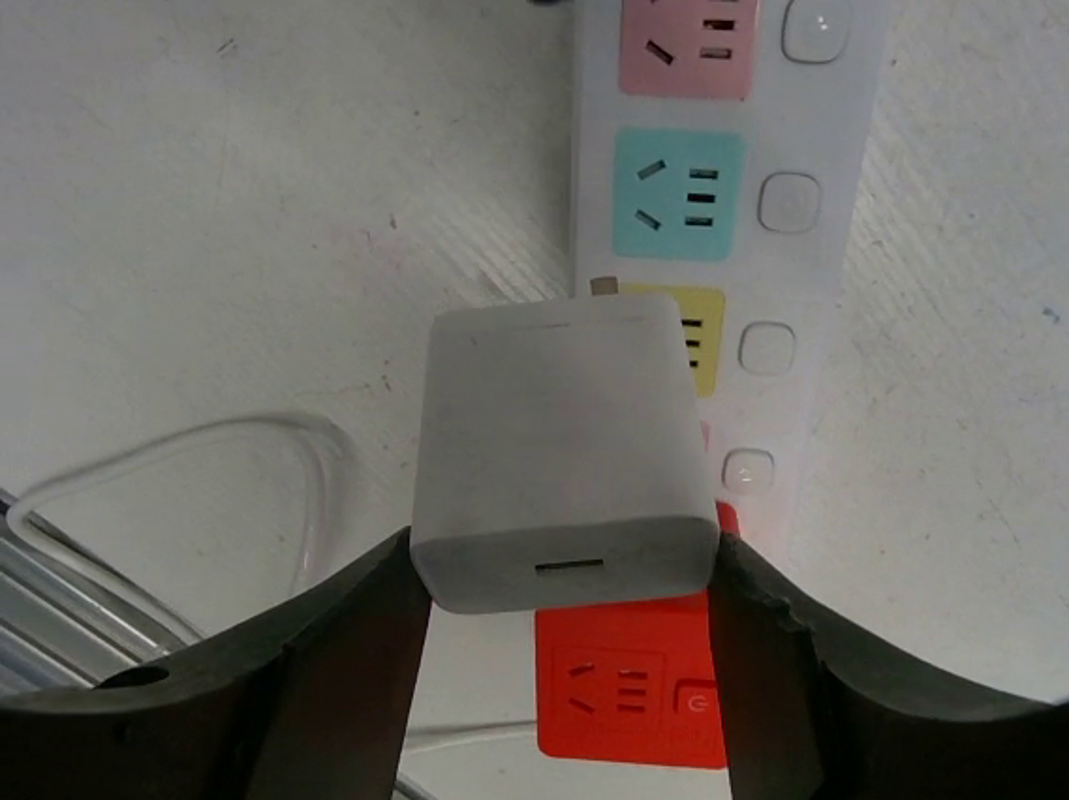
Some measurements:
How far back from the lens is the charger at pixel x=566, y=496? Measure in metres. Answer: 0.125 metres
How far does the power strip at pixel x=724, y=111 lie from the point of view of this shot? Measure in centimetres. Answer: 19.0 centimetres
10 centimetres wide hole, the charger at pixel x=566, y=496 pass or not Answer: yes
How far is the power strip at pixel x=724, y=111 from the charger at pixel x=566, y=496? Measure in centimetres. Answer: 12.2 centimetres
